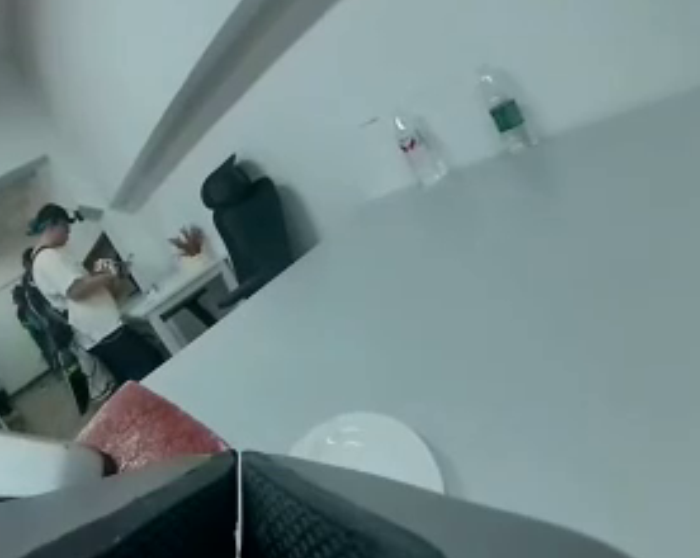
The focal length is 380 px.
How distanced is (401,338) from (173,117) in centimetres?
157.1

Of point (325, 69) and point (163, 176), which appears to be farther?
point (163, 176)

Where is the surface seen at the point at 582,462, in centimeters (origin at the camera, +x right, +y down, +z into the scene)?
(14.1, 10.5, 21.1)

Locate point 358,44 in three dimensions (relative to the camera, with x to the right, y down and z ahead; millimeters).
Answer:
(51, -654, 996)

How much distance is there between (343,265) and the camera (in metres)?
0.80

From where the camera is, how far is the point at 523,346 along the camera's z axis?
0.33m

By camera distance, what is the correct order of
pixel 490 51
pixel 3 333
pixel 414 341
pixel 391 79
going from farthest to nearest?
1. pixel 3 333
2. pixel 391 79
3. pixel 490 51
4. pixel 414 341

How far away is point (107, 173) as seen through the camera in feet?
6.83

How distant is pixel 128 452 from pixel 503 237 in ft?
1.74

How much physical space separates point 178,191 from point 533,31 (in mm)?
1857

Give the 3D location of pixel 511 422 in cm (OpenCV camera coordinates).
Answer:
(11.6, 9.9, 26.6)

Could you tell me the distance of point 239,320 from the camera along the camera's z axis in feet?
2.62

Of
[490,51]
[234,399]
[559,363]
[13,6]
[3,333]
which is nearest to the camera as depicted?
[559,363]

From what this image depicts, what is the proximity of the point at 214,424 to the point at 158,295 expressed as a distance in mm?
1720

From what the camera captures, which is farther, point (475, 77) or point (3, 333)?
point (3, 333)

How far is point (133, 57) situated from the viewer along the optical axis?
130.6cm

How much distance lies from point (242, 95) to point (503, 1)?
0.95 metres

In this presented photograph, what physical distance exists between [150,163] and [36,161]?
1.20 m

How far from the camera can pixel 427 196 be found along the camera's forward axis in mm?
963

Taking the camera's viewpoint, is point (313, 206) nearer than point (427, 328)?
No

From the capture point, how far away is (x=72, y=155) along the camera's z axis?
7.525ft

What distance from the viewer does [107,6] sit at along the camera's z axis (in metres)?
1.20

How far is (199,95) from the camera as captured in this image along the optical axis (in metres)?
1.43
